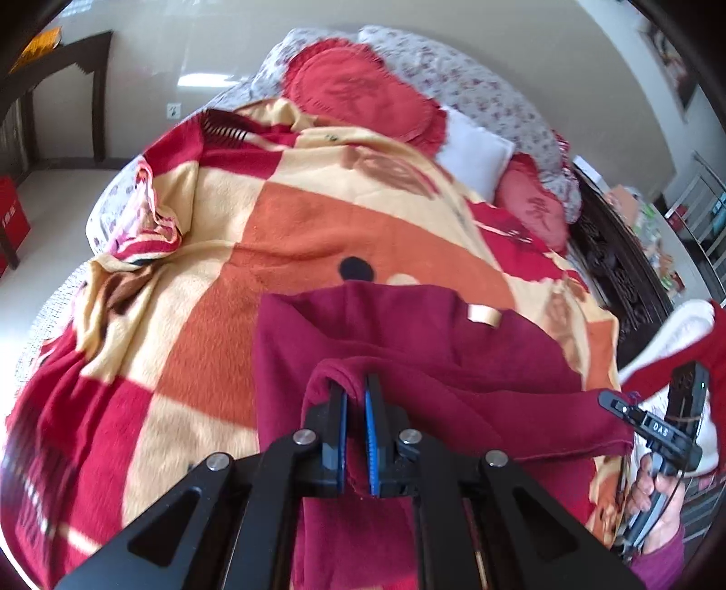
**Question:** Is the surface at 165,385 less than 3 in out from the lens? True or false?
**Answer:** False

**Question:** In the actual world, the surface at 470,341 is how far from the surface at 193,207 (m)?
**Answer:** It comes to 0.304 m.

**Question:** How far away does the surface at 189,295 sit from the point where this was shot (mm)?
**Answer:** 190 mm or so.

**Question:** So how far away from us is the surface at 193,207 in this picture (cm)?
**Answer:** Maybe 22.4 cm.

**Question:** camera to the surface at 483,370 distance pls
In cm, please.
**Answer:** Roughly 24.4 cm.

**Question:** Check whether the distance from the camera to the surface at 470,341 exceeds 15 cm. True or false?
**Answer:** True

